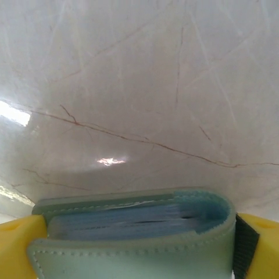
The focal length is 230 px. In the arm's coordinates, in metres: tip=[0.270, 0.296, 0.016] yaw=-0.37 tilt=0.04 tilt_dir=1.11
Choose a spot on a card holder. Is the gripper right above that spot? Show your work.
Card holder: pixel (135, 250)
Spot straight below the gripper: (136, 226)
Error right in the image ≈ 0.000 m
Error up in the image ≈ 0.011 m (as if seen from straight overhead; perspective puts the point's pixel below the landing spot)
Image right, in the arm's axes = (cos(yaw), sin(yaw)) = (cos(-0.37), sin(-0.37)) = (0.932, -0.362)
Image up, in the arm's axes = (-sin(yaw), cos(yaw)) = (0.362, 0.932)
Move = error right · image right + error up · image up = 0.000 · (0.932, -0.362) + 0.011 · (0.362, 0.932) = (0.004, 0.010) m
New position = tip + move = (0.270, 0.296) + (0.004, 0.010) = (0.274, 0.306) m
Length of the move = √(0.004² + 0.010²) = 0.011 m
Lined up (within 0.02 m)? 0.011 < 0.02, so yes
